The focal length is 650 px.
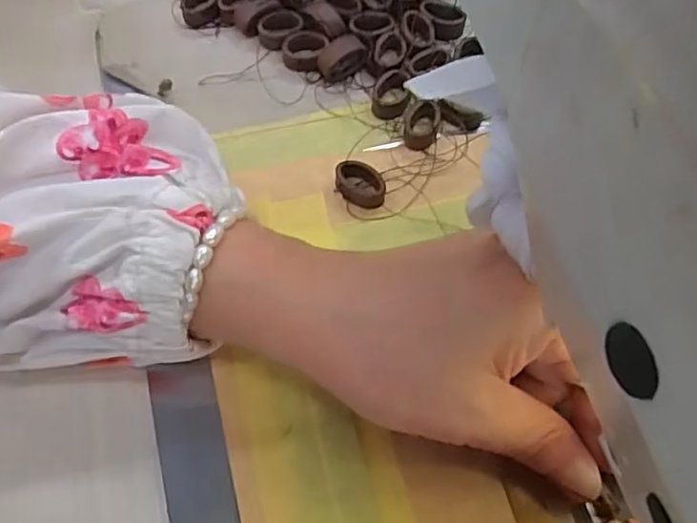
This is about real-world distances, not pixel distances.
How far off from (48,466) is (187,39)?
190mm

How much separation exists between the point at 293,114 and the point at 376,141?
3.8 cm

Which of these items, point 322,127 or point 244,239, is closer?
point 244,239

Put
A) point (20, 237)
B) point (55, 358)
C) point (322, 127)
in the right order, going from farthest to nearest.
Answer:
1. point (322, 127)
2. point (55, 358)
3. point (20, 237)

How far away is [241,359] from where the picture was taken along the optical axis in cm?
23.0

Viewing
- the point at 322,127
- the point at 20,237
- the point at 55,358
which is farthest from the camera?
the point at 322,127

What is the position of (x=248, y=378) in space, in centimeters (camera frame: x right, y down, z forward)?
(-3.5, 4.1, 22.6)

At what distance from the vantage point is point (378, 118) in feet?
0.907

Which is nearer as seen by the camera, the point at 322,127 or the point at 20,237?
the point at 20,237

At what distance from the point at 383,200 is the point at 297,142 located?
0.150 ft

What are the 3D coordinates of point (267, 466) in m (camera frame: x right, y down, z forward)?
(-0.027, 0.067, 0.211)

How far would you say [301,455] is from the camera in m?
0.213

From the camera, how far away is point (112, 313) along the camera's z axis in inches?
7.39

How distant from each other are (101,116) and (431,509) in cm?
15.8

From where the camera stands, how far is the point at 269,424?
218mm

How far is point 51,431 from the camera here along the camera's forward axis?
0.221 metres

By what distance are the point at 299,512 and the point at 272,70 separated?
0.608 feet

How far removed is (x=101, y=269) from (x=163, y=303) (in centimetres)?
2.1

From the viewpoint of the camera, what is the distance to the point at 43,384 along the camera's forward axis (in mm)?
230

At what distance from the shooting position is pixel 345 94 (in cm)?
28.2

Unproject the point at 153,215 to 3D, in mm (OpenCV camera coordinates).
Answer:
(-56, -13, 184)

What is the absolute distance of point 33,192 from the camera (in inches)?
7.25
